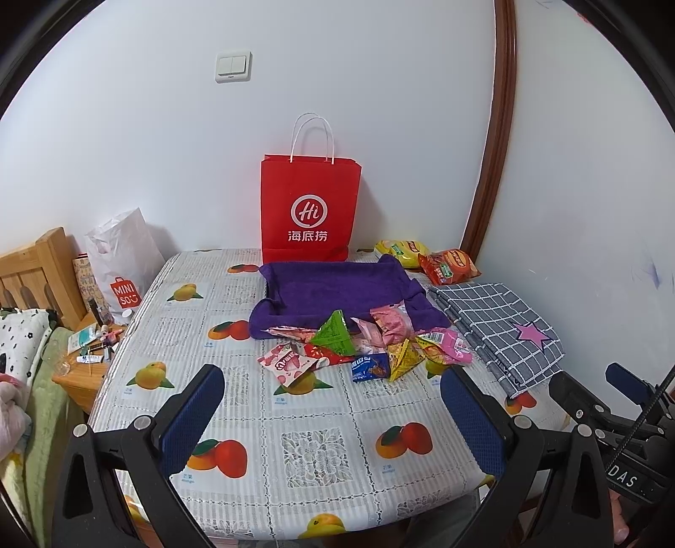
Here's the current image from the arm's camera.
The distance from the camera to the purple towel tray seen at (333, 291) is 57.9 cm.
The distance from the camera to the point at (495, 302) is 57.2 cm.
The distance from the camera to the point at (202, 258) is 65.8 cm.
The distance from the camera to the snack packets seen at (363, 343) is 42.0 cm.
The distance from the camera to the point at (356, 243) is 79.4 cm.
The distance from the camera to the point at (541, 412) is 31.8 cm.
